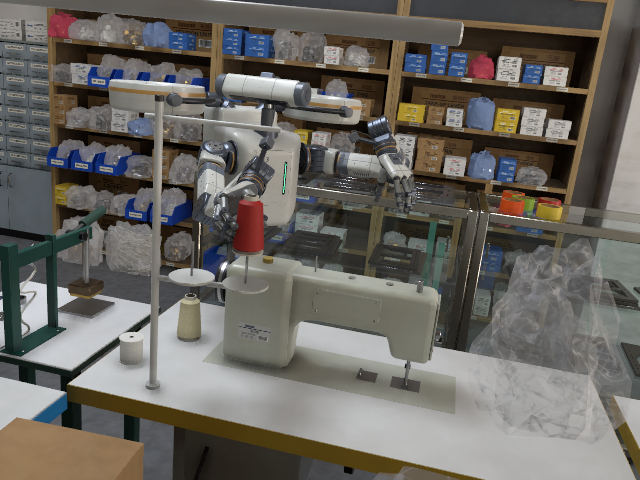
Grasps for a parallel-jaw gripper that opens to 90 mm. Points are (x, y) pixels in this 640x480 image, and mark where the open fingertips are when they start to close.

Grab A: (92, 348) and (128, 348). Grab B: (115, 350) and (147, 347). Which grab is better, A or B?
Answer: B

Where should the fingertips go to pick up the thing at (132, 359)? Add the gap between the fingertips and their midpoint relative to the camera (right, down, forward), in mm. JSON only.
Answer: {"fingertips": [[114, 349], [148, 347]], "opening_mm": 75, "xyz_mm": [-449, 259, 1392]}

